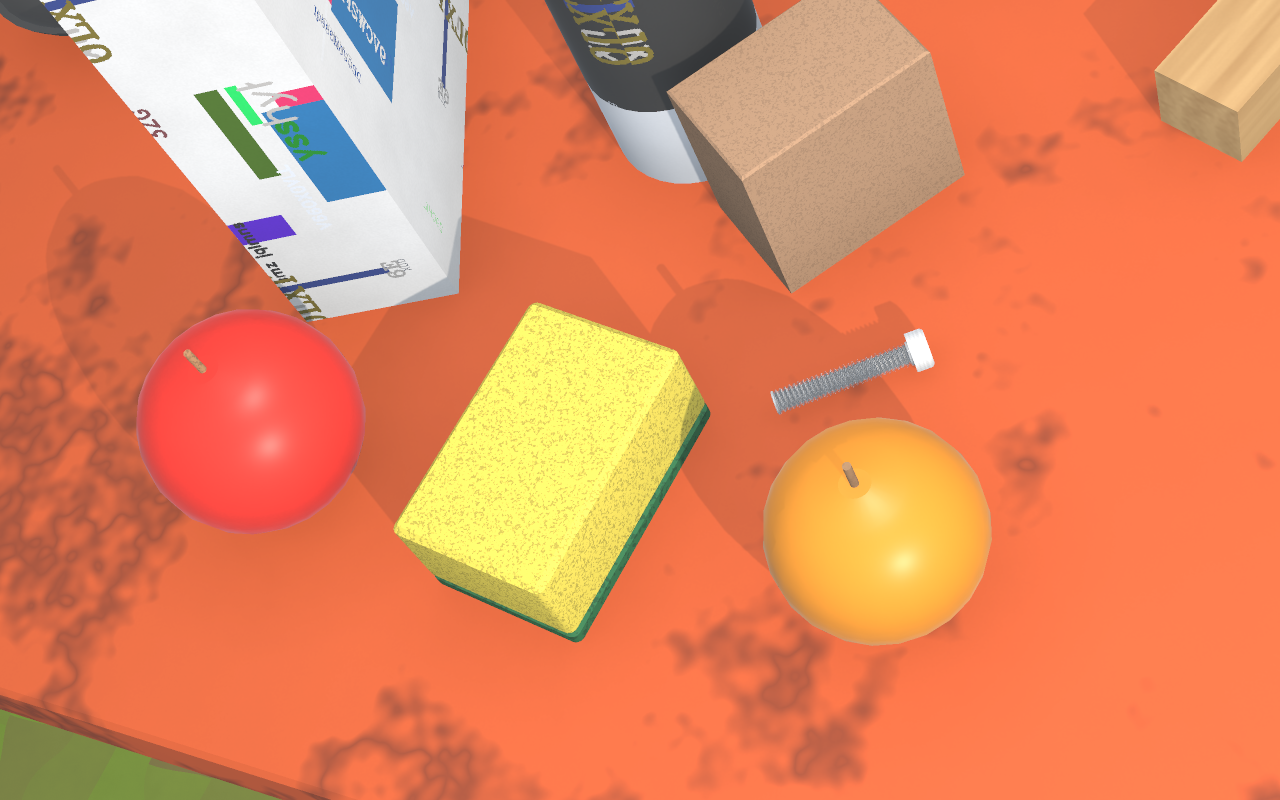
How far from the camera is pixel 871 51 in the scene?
60.2cm

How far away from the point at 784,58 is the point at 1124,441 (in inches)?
5.99

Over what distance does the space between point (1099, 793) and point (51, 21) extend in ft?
1.67

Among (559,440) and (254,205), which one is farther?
(254,205)

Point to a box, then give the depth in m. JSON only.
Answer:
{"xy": [819, 132], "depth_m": 0.597}

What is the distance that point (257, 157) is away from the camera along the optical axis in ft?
2.04

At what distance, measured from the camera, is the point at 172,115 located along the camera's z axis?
602 mm

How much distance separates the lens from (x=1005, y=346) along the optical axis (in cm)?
61.4

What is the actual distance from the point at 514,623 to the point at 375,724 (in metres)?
0.05

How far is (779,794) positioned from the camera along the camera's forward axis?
0.56 metres

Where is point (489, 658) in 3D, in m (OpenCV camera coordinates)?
(-0.046, 0.078, 0.614)

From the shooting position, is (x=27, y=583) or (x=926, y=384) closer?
(x=926, y=384)

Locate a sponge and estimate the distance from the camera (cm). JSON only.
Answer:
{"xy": [555, 470], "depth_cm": 59.4}

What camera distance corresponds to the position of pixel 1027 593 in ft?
1.88

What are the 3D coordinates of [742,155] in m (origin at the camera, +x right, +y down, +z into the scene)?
(0.030, -0.072, 0.598)

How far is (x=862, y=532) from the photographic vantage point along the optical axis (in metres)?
0.53

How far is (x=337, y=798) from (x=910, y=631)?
18.3cm

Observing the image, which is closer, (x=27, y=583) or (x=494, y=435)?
(x=494, y=435)

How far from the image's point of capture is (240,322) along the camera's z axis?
628 mm
